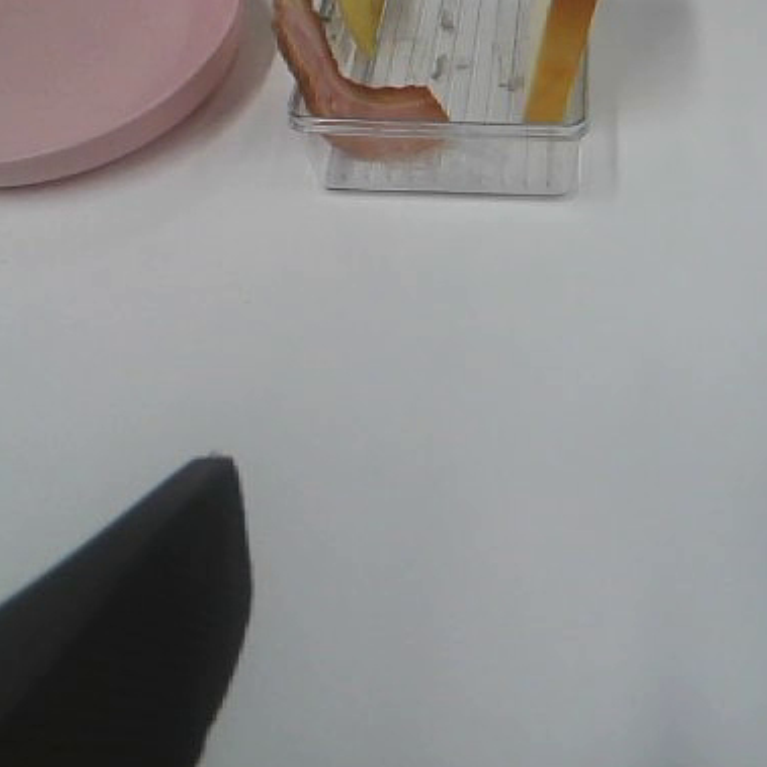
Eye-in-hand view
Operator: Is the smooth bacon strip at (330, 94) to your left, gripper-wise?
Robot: yes
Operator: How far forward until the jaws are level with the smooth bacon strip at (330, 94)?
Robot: 345 millimeters
